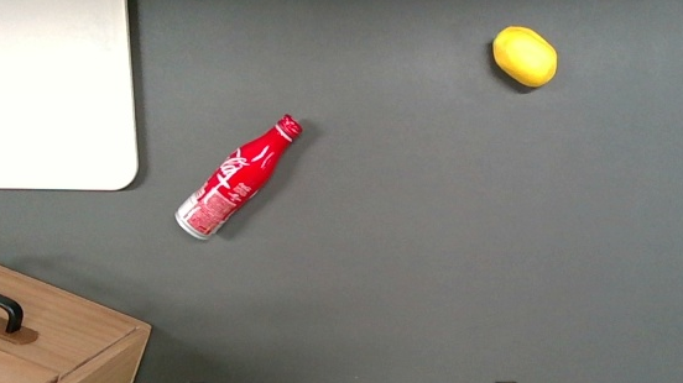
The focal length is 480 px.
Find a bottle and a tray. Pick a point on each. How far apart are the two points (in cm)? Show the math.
Bottle: at (236, 178), depth ≈ 56.5 cm
Tray: at (51, 79), depth ≈ 59.9 cm
Gap across the image ≈ 27.9 cm
Depth gap = 59.9 - 56.5 = 3.4 cm
Distance = sqrt(gap across the image^2 + depth gap^2) = sqrt(27.9^2 + 3.4^2) = 28.1 cm
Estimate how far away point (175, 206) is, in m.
0.617
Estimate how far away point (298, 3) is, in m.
0.579
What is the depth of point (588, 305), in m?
0.625
